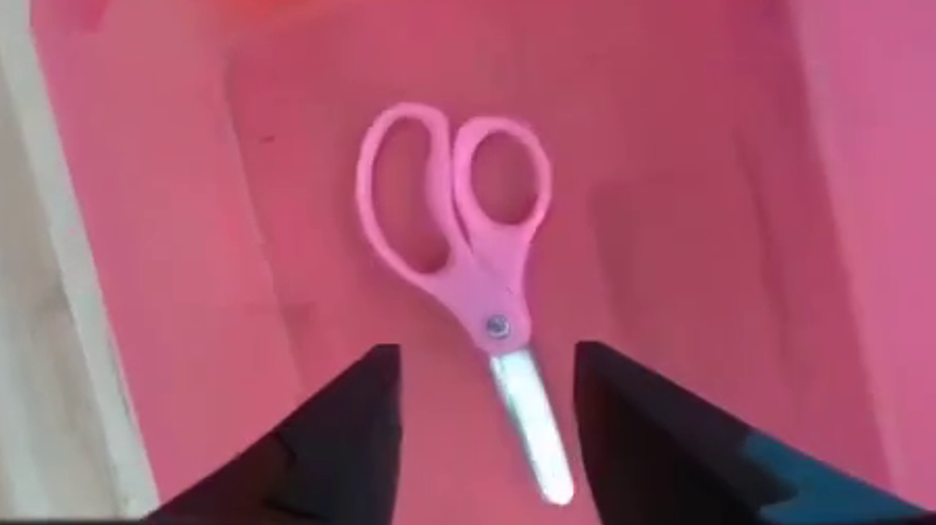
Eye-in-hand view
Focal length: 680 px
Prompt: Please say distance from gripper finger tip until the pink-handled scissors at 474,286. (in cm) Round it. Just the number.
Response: 9

